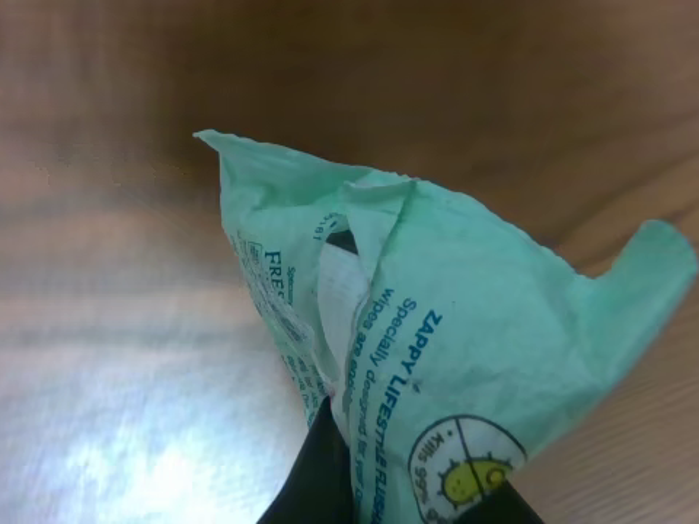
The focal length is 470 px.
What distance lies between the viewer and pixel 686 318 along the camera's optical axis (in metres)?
0.232

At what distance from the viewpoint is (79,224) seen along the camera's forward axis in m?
0.142

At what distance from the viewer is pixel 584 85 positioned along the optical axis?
0.189m

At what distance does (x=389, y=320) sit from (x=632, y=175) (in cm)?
19.1

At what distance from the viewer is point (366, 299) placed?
0.068 m

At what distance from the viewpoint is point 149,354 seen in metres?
0.154

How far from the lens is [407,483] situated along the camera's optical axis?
60mm

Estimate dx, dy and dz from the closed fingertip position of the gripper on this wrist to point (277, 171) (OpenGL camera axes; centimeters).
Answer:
(-2.2, 5.6, -2.0)

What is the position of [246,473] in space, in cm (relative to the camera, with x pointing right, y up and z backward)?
(-3.6, -7.6, -17.0)

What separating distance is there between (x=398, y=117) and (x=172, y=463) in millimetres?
142

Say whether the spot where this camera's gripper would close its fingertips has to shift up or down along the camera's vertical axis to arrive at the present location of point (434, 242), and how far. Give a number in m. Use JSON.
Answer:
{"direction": "up", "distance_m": 0.037}

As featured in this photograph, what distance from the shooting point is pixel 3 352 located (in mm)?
141

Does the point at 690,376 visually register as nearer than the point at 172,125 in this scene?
No

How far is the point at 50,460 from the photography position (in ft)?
0.491

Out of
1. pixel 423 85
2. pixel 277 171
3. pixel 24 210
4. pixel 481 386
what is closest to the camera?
pixel 481 386

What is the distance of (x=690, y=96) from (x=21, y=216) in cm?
26.9

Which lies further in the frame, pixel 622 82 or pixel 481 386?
pixel 622 82

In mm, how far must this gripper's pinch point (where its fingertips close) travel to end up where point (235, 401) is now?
84

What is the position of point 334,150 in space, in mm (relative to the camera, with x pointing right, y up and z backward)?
(-5, 38, -162)

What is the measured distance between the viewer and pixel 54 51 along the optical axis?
13.3 centimetres

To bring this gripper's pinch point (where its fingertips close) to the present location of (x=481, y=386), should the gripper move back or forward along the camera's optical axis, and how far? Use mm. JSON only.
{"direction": "back", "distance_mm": 35}

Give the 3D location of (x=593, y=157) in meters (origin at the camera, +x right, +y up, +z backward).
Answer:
(0.105, 0.045, -0.197)

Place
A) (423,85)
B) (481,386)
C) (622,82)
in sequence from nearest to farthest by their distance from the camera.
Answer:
(481,386), (423,85), (622,82)

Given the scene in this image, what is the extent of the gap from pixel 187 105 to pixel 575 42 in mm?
152

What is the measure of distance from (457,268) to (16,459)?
0.152m

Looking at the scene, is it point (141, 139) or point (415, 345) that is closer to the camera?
point (415, 345)

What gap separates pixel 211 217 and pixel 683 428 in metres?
0.264
